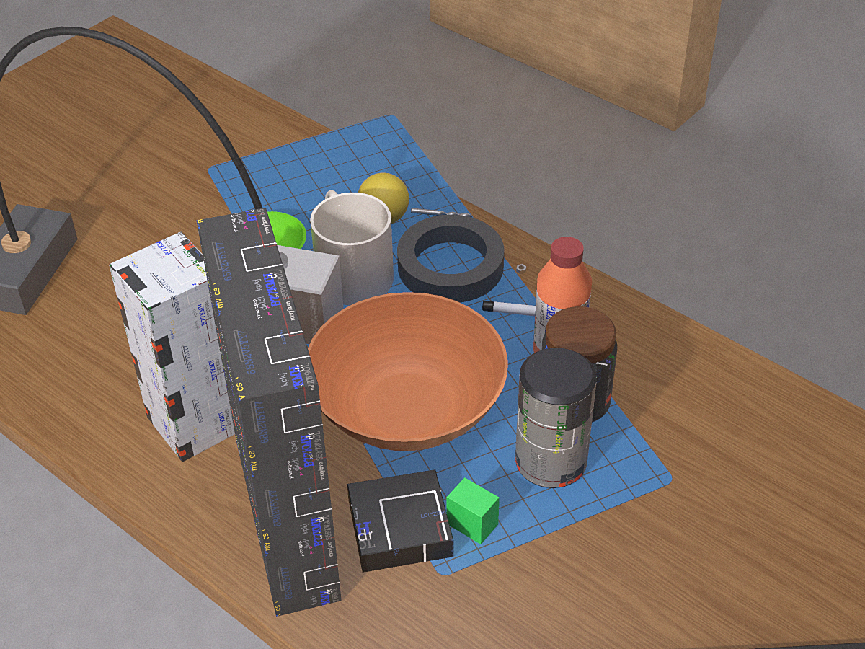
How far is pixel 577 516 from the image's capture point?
1.181 meters

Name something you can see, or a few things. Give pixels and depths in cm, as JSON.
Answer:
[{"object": "box", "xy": [400, 521], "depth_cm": 114.7}]

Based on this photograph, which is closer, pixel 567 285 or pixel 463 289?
pixel 567 285

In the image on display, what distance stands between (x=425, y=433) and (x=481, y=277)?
0.201m

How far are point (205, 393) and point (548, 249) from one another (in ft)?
1.415

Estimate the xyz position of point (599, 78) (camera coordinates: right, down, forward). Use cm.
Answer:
(35.5, -52.4, 283.0)

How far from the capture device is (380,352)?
1304 millimetres

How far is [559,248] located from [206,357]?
0.337 m

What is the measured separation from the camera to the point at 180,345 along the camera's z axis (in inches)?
44.80

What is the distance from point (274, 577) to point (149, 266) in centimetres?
28.2

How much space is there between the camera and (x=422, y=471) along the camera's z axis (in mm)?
1185

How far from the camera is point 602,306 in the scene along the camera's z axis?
1369mm

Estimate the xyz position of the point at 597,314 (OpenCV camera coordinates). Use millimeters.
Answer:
(151, -10, 1220)

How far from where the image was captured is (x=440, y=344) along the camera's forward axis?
1.302 m

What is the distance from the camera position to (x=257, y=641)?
1933 mm

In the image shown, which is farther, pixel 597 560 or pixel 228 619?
pixel 228 619

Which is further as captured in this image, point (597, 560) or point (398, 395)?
point (398, 395)

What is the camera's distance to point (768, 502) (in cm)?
119.0
